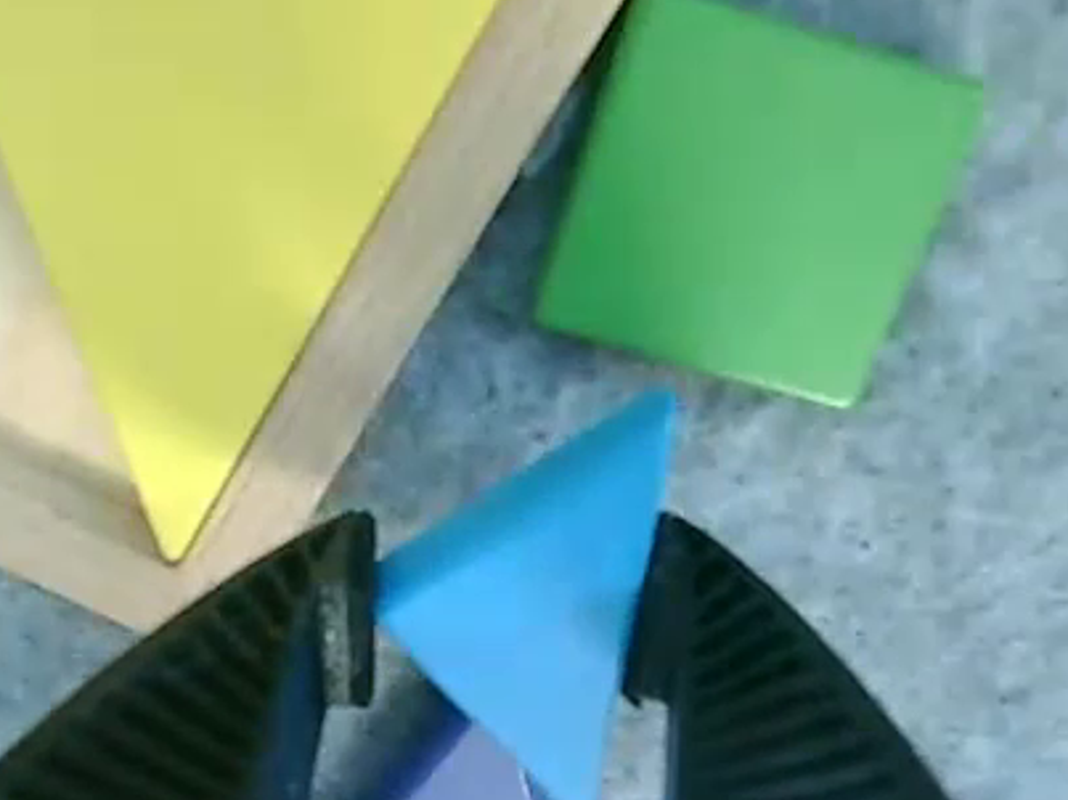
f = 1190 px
Q: Put a dot at the midpoint of the blue triangle at (539, 581) and the yellow triangle at (223, 91): is the yellow triangle at (223, 91) to the dot's right or left?
A: left
Q: If the blue triangle at (539, 581) and the yellow triangle at (223, 91) are sorted by x with reverse=False, which ends up last, the blue triangle at (539, 581) or the yellow triangle at (223, 91)?
A: the blue triangle
Q: If one sentence says the green square is not left of centre and another says the green square is not right of centre, which sentence is correct, the first or the second?
A: the first
